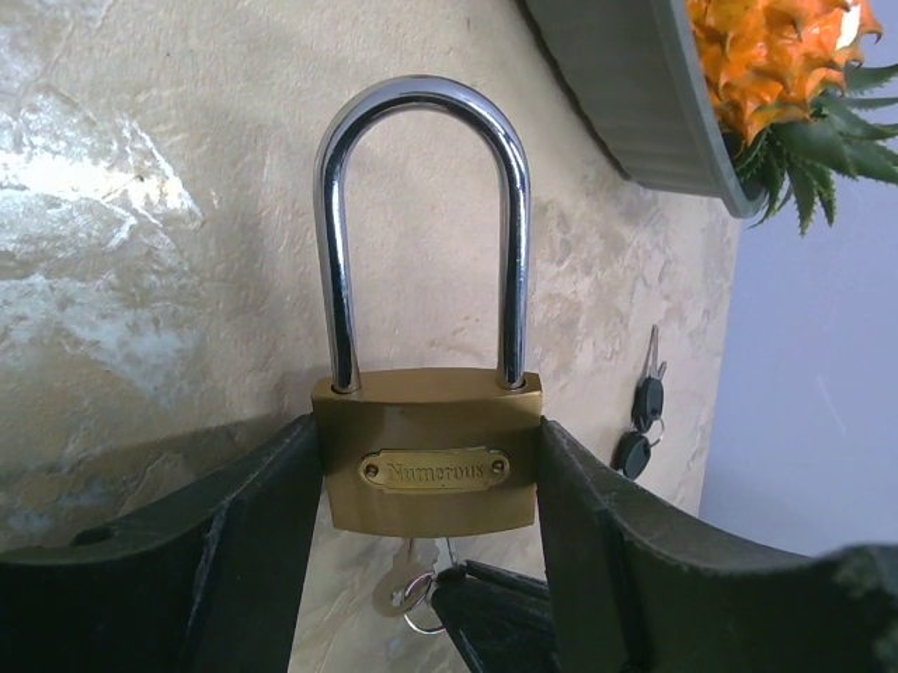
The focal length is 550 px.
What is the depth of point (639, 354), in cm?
35.5
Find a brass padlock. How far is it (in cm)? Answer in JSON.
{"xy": [428, 468], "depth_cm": 13.8}
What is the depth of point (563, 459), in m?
0.112
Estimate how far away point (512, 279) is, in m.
0.119
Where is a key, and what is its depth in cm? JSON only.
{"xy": [401, 582], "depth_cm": 19.9}
